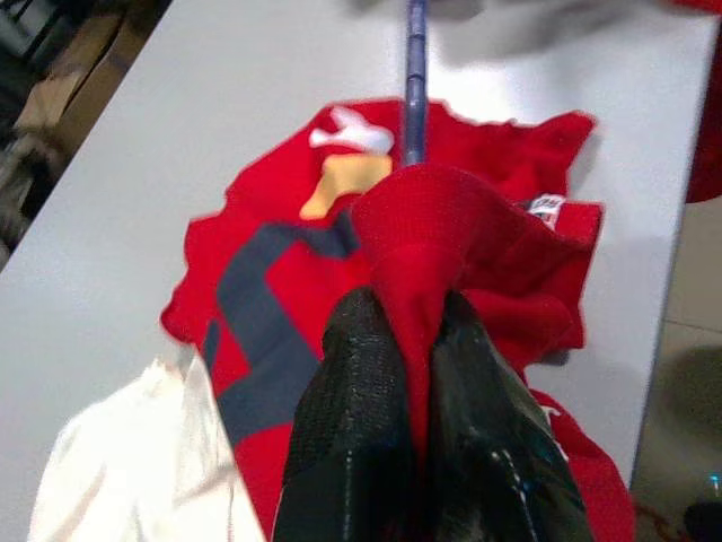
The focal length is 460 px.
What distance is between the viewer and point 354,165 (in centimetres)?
24.8

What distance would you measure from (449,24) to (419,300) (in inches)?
15.33

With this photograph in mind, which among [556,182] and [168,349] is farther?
[168,349]

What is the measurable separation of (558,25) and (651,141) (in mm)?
126

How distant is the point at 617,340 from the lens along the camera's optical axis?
0.23 m

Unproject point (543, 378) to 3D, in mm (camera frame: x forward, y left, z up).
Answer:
(240, -96, -58)

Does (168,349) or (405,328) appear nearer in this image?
(405,328)

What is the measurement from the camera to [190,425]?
0.28 m

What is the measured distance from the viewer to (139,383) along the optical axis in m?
0.35

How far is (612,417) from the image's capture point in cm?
22.0

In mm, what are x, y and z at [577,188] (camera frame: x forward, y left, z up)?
(275, -130, 50)

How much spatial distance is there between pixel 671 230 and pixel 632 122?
7.7 cm

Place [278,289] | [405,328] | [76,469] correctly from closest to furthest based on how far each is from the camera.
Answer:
[405,328], [278,289], [76,469]

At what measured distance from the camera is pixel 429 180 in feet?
0.26

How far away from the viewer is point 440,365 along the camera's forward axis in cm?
6.3

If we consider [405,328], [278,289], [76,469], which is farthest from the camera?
[76,469]

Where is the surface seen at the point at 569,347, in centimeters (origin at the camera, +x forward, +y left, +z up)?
(23.6, -10.8, -4.1)

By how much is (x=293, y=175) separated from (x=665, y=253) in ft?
0.70

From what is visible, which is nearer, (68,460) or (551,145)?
(551,145)

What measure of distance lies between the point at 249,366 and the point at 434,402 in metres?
0.17

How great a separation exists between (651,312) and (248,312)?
0.21 metres

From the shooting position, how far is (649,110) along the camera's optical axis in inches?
10.90

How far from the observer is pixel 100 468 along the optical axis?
33.4 centimetres
